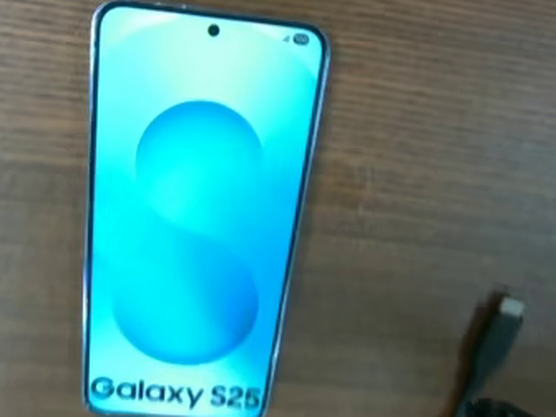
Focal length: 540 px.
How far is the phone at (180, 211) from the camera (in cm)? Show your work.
Actual size ≈ 6.9 cm
Edges: (89, 205), (299, 219)
Size in the image = √((299 − 89)² + (219 − 205)²) = 210 px
Depth = focal length × actual size ÷ size in the image = 540 × 6.9 ÷ 210 = 17.7 cm
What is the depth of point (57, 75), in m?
0.166
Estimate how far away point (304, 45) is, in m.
0.159
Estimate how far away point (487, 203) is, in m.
0.192
